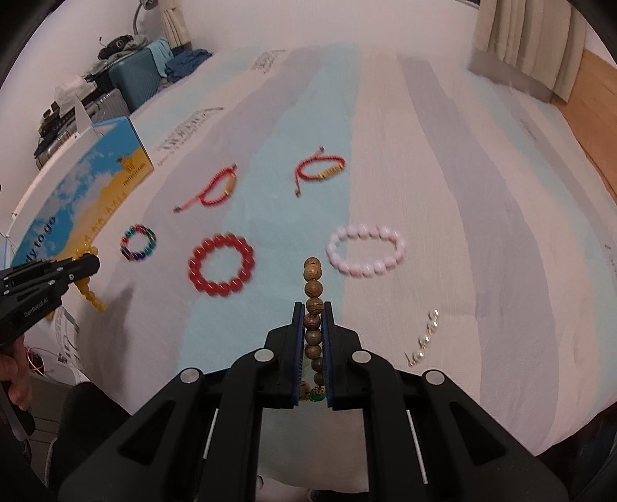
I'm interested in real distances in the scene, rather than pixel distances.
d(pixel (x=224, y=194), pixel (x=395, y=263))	23 centimeters
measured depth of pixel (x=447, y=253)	24 centimeters
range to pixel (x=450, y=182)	31 centimeters
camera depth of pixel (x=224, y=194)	29 centimeters
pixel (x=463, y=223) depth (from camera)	26 centimeters
